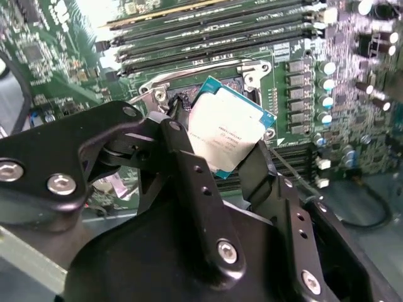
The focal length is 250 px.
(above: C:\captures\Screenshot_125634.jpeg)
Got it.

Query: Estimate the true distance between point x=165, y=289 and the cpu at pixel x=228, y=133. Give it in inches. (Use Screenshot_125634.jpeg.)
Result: 3.9
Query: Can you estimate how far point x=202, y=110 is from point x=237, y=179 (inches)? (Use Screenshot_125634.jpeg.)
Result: 4.7
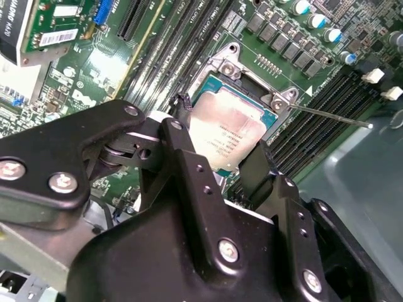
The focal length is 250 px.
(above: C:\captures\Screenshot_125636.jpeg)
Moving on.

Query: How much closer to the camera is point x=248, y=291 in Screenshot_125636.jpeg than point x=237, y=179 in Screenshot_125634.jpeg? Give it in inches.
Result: 6.9
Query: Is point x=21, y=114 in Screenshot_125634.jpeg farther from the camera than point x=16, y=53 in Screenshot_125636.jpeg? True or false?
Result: true
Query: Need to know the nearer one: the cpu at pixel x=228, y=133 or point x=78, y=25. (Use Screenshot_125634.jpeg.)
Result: cpu at pixel x=228, y=133
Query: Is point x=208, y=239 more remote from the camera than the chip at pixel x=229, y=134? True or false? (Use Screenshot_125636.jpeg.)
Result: false
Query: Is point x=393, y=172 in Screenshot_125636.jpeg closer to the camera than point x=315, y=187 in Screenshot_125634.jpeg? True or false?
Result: true
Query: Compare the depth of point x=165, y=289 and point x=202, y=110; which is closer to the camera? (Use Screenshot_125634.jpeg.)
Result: point x=165, y=289
